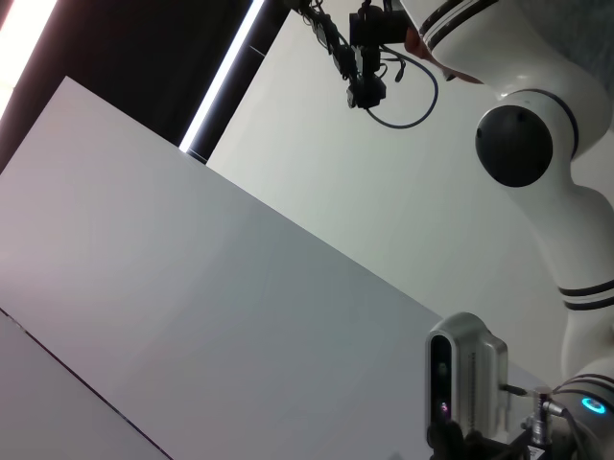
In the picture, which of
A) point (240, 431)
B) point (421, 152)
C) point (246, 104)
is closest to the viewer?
point (240, 431)

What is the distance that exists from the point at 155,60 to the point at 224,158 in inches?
39.68

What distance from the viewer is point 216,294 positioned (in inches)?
36.03

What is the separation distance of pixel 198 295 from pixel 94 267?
7.66 inches

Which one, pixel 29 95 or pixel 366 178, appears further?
pixel 29 95

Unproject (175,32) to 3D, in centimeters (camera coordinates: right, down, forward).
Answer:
(-79.1, -126.8, 371.4)

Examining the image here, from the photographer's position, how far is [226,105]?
4.258 meters

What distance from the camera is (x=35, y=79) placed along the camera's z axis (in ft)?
10.457

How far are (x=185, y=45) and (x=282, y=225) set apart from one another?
325.2 centimetres

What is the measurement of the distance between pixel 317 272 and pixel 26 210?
21.35 inches

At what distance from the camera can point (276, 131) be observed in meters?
2.902

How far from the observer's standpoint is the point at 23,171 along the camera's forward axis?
3.492 ft

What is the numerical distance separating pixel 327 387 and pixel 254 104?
8.148 feet

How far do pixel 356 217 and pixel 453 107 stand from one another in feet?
1.884

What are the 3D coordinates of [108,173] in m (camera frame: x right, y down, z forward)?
(-0.330, -0.101, 1.013)

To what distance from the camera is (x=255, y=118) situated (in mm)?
3086

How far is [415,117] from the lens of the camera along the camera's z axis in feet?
7.567

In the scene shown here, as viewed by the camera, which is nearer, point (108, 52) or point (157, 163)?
point (157, 163)

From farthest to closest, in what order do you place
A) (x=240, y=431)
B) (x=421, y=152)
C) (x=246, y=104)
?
(x=246, y=104)
(x=421, y=152)
(x=240, y=431)

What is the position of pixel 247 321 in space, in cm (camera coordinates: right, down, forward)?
(-8.0, 13.7, 89.4)

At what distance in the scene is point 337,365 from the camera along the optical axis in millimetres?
849

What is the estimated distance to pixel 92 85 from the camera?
3.483m

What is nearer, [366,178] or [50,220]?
[50,220]
